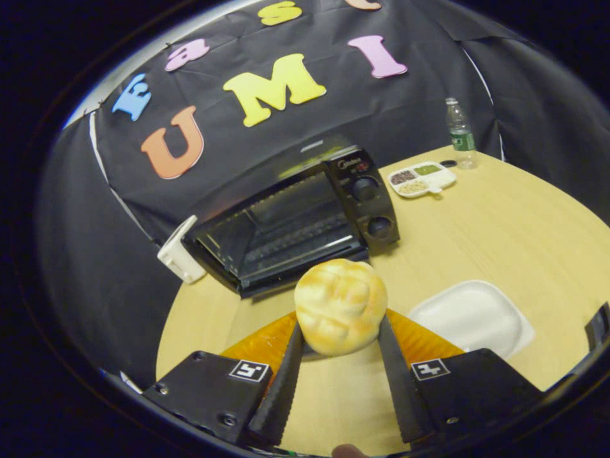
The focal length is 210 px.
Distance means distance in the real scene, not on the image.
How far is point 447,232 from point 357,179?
0.640 feet

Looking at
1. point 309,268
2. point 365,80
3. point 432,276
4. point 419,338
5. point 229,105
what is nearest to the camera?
point 419,338

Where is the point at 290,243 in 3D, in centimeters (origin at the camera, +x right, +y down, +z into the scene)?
(-2.8, 3.2, 40.9)

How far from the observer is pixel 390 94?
0.588 meters

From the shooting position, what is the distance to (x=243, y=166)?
2.511ft

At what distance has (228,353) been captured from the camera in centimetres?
8.1

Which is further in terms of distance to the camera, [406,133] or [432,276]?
[406,133]

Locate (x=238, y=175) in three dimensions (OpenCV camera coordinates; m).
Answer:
(-0.275, -0.242, 0.777)

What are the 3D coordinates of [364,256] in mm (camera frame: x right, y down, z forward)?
(97, 52, 324)

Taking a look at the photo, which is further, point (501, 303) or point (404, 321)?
point (501, 303)

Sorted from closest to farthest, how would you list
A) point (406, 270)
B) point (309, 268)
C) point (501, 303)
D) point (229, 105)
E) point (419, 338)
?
point (419, 338), point (501, 303), point (406, 270), point (309, 268), point (229, 105)

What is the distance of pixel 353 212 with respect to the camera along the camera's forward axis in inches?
11.14

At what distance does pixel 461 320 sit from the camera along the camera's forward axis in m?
0.168

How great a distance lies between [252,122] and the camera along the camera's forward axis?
0.690 m

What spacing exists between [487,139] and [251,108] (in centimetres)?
106.6

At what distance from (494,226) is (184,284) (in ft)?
2.973

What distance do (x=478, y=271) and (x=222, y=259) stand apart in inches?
16.96

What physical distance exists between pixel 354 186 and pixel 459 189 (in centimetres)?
29.1

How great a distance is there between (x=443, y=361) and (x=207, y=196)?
2.955ft

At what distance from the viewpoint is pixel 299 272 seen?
352 millimetres

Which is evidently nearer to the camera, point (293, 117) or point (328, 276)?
point (328, 276)

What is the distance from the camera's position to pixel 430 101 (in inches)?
22.19

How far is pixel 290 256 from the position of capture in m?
0.373
